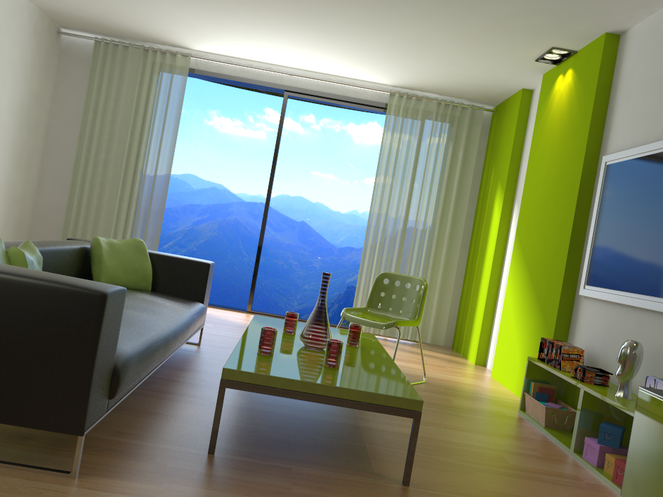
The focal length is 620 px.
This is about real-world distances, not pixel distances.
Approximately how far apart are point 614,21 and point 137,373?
364cm

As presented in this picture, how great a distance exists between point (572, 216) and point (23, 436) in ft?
11.7

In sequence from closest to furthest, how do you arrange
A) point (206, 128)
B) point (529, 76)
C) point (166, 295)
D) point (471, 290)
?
point (166, 295)
point (529, 76)
point (471, 290)
point (206, 128)

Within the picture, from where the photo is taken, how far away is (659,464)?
2.09m

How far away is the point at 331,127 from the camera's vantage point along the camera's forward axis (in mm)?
12860

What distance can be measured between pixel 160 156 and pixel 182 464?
15.3 ft

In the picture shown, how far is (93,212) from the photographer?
643cm

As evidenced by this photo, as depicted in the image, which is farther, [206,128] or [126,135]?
[206,128]

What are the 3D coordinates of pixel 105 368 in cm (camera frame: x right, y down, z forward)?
(-78, 41, 215)

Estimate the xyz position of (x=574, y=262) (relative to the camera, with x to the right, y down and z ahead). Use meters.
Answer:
(1.65, 0.10, 4.28)

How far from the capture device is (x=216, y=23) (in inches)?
215

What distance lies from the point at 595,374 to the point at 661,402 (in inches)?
54.4

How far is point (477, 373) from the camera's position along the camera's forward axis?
546 cm

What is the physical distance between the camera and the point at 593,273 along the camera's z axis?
13.2 ft

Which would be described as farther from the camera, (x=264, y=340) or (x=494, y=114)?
(x=494, y=114)

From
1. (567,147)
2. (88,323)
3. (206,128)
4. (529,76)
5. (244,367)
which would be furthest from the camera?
(206,128)

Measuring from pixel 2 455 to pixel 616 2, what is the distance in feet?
13.0

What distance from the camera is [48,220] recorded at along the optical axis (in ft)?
21.5

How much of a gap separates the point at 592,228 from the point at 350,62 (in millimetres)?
2891

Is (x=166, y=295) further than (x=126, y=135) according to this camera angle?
No

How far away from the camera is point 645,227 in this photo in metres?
3.49

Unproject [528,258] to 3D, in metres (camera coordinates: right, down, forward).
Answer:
(1.57, 0.08, 4.98)

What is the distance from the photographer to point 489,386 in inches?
194
